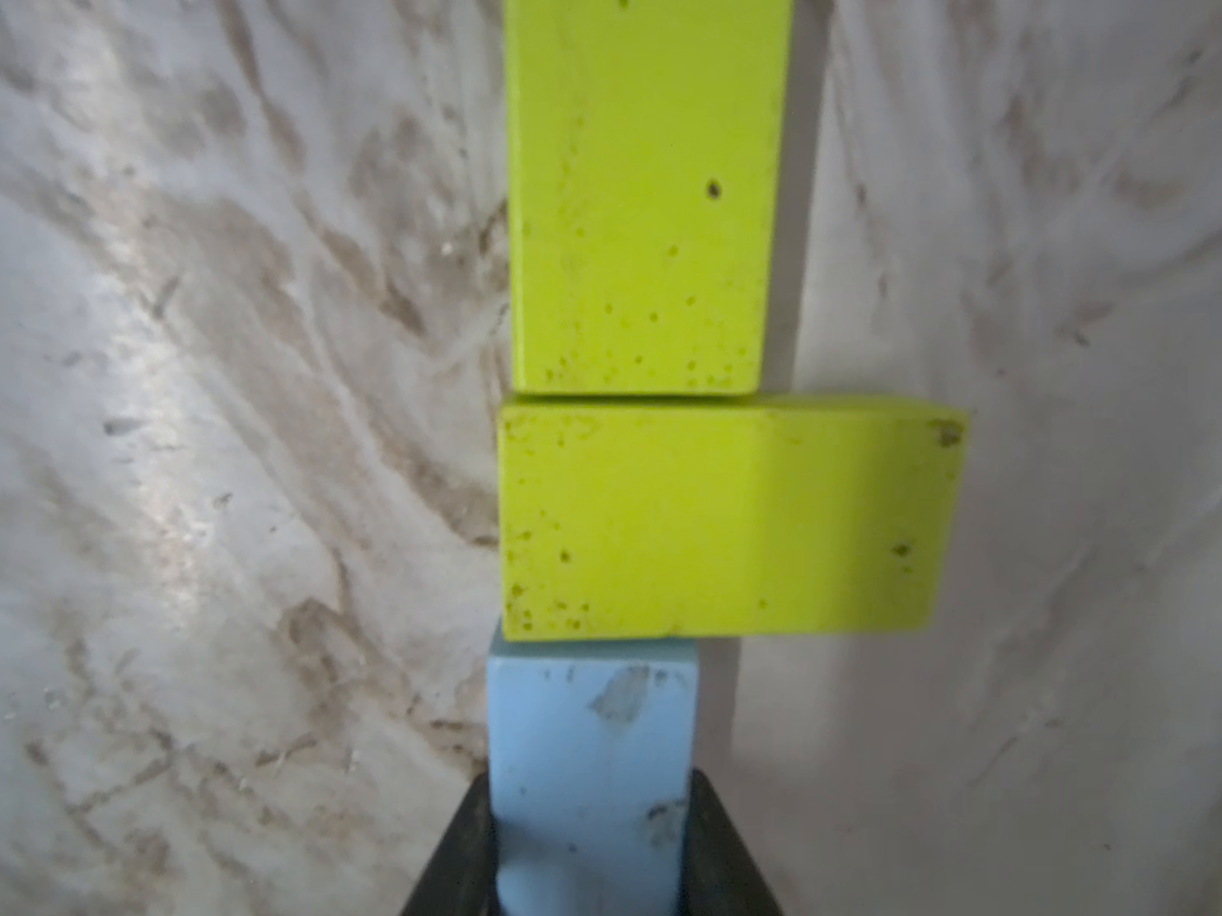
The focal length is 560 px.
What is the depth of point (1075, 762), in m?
0.10
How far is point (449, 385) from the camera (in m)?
0.08
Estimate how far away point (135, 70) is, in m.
0.07
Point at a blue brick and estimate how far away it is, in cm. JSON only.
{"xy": [590, 750], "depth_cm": 7.6}
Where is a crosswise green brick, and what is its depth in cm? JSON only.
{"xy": [728, 521], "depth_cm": 7.1}
